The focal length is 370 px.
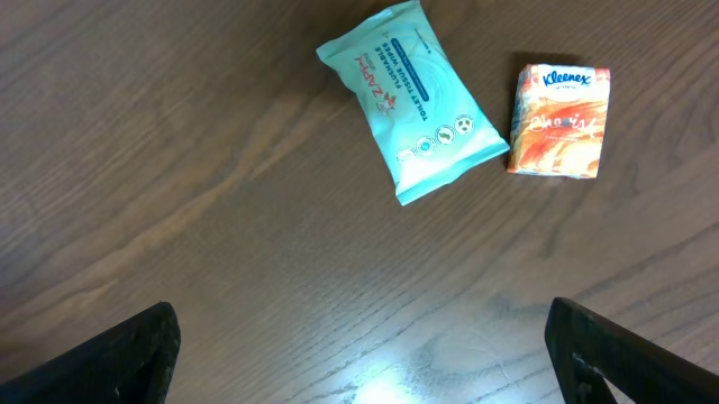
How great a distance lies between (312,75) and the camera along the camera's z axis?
0.941 ft

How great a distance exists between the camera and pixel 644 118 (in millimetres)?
262

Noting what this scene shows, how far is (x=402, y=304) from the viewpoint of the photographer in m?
0.276

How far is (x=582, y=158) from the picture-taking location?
0.236m

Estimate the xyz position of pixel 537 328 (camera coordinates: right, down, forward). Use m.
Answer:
(0.133, 0.094, 0.266)

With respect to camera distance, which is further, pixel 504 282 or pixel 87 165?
pixel 87 165

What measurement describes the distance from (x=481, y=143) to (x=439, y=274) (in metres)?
0.101

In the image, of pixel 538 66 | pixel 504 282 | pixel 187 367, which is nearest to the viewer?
pixel 538 66

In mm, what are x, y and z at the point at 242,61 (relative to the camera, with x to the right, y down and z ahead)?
(-92, -112, 293)

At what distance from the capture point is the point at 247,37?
0.293 meters

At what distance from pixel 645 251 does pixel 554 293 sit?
70 millimetres

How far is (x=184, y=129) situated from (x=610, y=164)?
12.92 inches

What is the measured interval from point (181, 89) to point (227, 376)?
235 mm

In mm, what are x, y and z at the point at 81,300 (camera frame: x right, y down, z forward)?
(-229, 83, 301)

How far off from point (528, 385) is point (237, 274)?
0.771 feet

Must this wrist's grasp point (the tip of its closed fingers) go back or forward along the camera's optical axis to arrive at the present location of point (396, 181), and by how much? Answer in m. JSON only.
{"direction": "forward", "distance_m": 0.165}

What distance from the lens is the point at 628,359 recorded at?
0.222ft

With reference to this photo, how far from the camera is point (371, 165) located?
281 mm

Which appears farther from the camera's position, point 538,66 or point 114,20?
point 114,20

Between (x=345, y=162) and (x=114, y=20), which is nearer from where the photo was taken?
(x=345, y=162)

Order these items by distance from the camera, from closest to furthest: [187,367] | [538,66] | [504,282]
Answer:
[538,66] → [504,282] → [187,367]

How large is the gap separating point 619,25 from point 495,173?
141 mm

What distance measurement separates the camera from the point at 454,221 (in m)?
0.274

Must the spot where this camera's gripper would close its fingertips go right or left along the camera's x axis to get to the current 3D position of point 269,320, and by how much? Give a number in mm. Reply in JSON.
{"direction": "left", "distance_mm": 68}

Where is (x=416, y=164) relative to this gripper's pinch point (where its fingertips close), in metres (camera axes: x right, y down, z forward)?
(0.042, -0.060, 0.159)

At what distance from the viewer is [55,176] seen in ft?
1.004

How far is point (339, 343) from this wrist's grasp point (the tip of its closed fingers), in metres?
0.200
